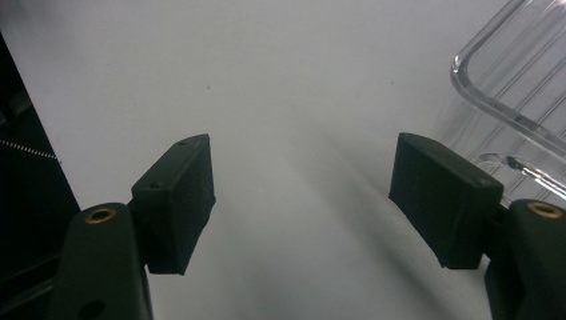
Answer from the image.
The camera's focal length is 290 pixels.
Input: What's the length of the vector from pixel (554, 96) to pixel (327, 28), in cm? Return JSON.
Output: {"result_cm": 11.8}
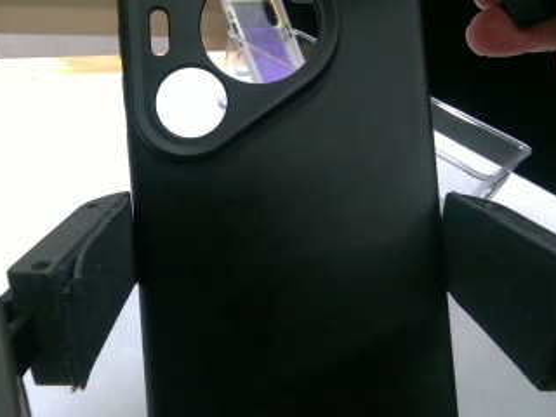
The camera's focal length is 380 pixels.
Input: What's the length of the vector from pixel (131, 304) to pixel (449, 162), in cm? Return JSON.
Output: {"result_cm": 21.5}
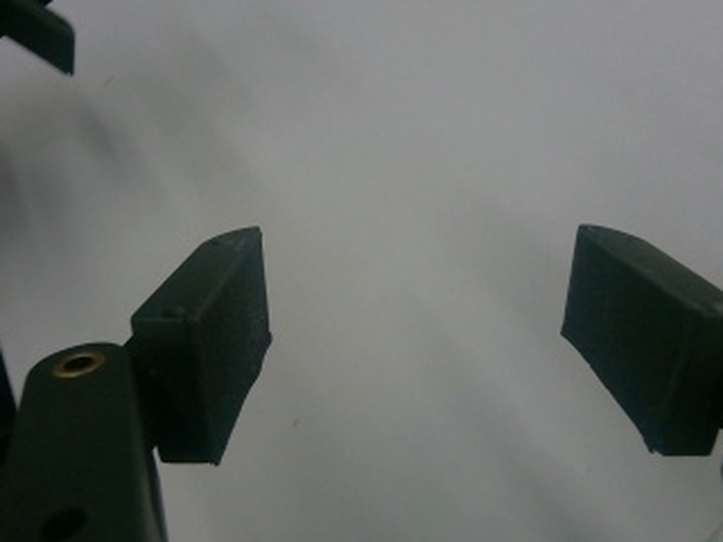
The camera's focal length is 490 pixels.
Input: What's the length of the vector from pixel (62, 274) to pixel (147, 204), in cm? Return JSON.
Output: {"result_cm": 6.2}
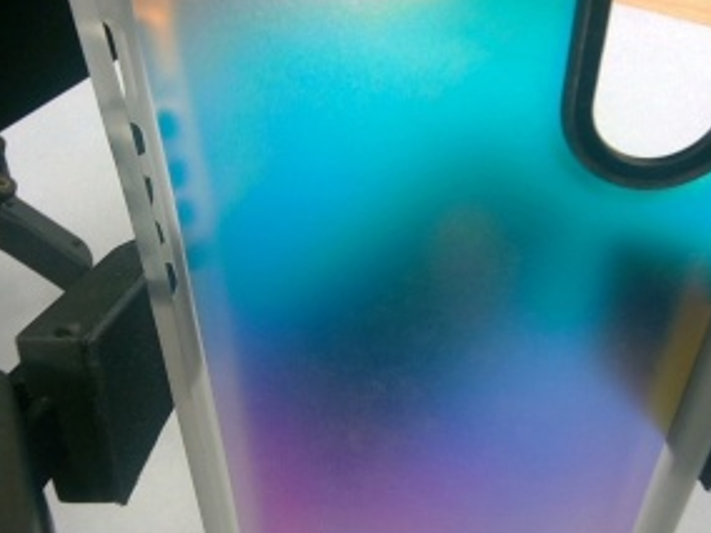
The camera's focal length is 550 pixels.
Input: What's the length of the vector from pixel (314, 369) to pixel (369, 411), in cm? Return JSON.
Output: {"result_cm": 1.1}
